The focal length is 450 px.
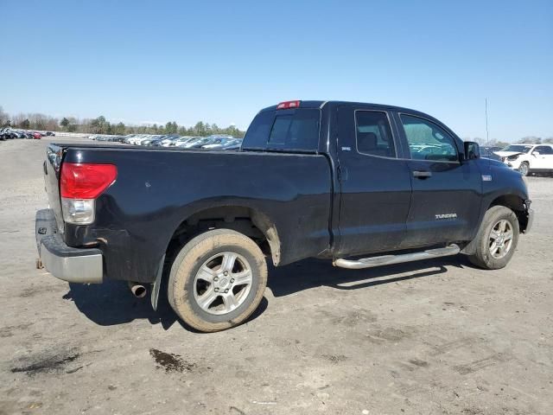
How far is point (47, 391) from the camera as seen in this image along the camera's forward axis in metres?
2.81

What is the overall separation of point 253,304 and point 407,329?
1349 mm

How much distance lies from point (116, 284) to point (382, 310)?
111 inches

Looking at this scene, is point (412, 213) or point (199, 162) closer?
point (199, 162)

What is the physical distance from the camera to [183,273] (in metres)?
3.51

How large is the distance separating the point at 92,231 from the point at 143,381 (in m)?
1.09

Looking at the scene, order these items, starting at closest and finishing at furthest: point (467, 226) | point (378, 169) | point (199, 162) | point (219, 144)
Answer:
1. point (199, 162)
2. point (378, 169)
3. point (467, 226)
4. point (219, 144)

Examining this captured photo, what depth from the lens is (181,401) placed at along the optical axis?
2732 mm

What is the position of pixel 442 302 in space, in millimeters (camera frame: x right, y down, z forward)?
(1709, 972, 4629)

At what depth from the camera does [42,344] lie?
3.45 m

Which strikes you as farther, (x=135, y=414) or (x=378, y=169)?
(x=378, y=169)

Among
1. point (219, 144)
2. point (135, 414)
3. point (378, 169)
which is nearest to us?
point (135, 414)

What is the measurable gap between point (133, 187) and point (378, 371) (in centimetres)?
217

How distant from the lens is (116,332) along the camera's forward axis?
372cm

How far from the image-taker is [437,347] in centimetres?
357

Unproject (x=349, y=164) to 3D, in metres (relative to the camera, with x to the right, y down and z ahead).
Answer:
(0.70, -0.41, 4.35)

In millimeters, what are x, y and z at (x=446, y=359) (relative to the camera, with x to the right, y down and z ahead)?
(1267, 1132, 3361)

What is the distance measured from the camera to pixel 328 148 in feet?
14.2

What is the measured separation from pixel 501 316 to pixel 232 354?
263cm

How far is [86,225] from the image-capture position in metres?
3.18

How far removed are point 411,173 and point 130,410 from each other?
3.51 m

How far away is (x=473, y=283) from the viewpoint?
5.31m

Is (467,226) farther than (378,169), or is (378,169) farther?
(467,226)
